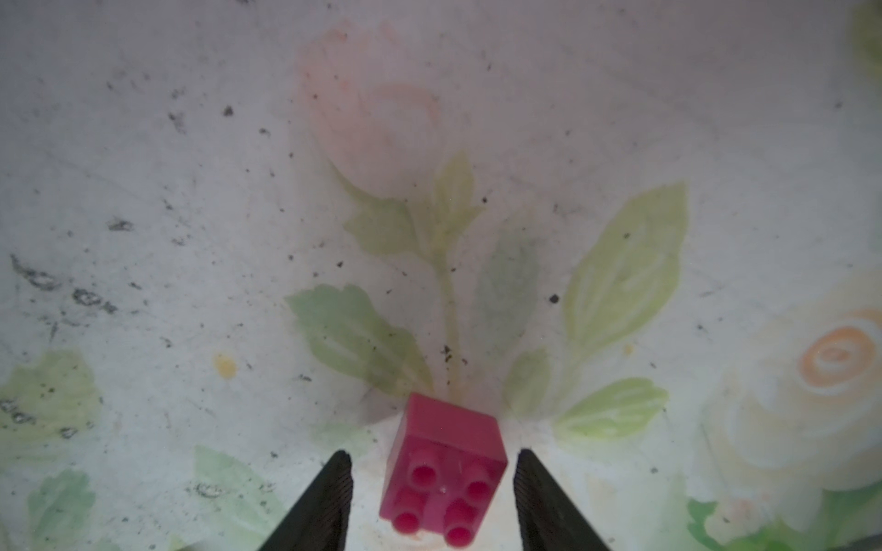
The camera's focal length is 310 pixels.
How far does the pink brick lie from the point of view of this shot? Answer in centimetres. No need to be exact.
9 centimetres

